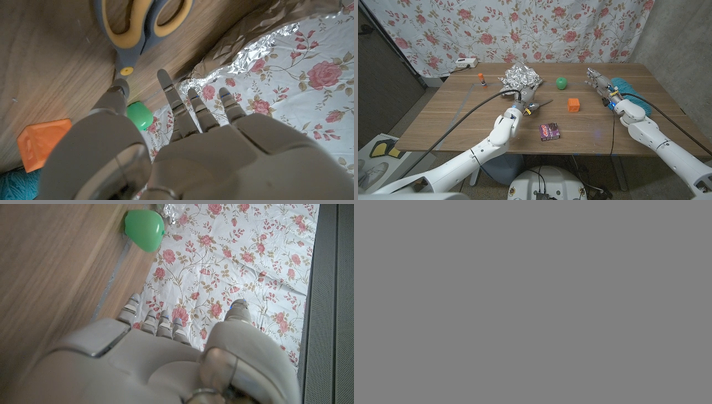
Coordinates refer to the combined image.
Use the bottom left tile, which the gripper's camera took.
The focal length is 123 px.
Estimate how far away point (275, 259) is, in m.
0.692
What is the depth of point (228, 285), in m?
0.634
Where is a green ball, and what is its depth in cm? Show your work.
Pixel: (144, 228)
Opposite edges: (124, 230), (164, 230)
Apparent size = 164 − 124 = 40 px
True size ≈ 7.7 cm
Distance from the camera = focal length × true size / apparent size = 123 × 7.7 / 40 = 23.7 cm
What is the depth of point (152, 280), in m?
0.565
